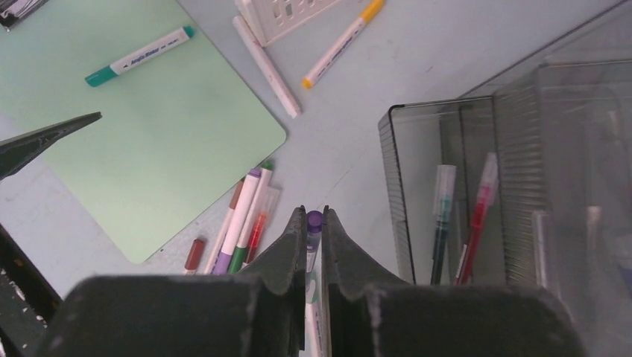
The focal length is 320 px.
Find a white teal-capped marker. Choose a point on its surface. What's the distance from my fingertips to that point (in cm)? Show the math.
Where the fingertips would meet: pixel (315, 215), depth ~ 14.9 cm
White teal-capped marker: pixel (180, 35), depth ~ 33.2 cm
Ahead = object depth - fingertip depth = 33.2 - 14.9 = 18.3 cm
Right of the fingertips ~ -14.2 cm
Down from the fingertips ~ -16.7 cm
Total distance = sqrt(ahead**2 + right**2 + down**2) = sqrt(18.3**2 + (-14.2)**2 + (-16.7)**2) = 28.6 cm
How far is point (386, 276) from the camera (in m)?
0.08
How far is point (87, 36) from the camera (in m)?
0.34
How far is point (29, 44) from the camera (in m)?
0.34
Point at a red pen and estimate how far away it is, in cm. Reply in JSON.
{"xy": [486, 195], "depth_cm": 27.3}
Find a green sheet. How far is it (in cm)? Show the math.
Pixel: (187, 129)
Edge pixels: (51, 166), (204, 34)
Apparent size = sqrt((204 - 51)**2 + (166 - 34)**2) = 202 px
Real size ~ 21.8 cm
Distance from the camera = focal length * real size / apparent size = 320 * 21.8 / 202 = 34.5 cm
